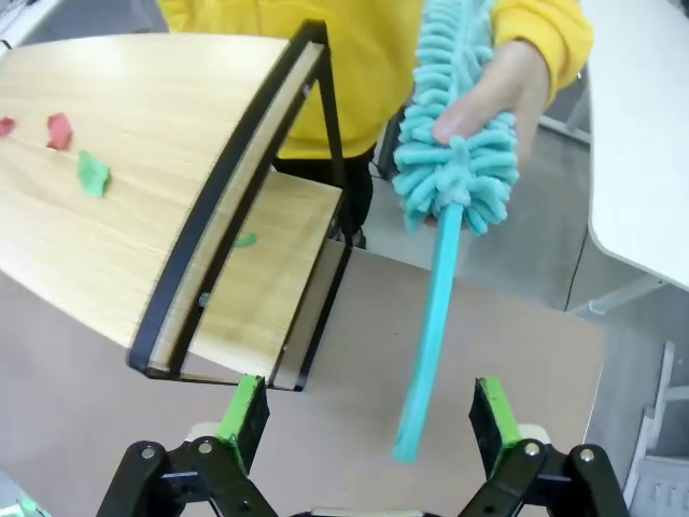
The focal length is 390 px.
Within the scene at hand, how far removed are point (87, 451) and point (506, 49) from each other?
27.34 inches

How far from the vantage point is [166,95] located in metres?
0.204

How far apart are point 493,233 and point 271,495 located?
50.29 inches

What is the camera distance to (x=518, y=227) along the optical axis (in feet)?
4.699

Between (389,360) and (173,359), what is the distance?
35.8 centimetres

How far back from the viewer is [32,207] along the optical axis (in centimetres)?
18.5

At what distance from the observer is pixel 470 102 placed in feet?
0.625

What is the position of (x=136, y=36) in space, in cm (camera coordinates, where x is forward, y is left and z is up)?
(23.2, 16.0, 17.8)

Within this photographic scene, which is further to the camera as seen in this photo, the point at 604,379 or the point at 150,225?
the point at 604,379

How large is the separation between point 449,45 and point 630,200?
0.540m

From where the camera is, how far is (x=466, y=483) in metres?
0.426

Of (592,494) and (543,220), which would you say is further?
(543,220)

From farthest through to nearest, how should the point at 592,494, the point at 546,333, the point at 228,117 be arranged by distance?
the point at 546,333 → the point at 228,117 → the point at 592,494

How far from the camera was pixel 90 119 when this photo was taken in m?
0.204

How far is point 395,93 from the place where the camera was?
0.596 m

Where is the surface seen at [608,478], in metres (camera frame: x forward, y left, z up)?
(0.072, -0.068, -0.054)

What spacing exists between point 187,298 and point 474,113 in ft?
0.563

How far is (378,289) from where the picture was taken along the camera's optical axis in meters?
0.510

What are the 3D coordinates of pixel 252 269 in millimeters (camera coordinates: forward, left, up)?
(359, 85, -2)

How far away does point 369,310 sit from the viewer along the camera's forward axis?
0.502 metres

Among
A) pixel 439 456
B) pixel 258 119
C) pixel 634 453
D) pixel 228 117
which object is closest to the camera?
pixel 258 119

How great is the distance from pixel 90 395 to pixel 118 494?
1.793ft

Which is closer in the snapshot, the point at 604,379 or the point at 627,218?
the point at 627,218
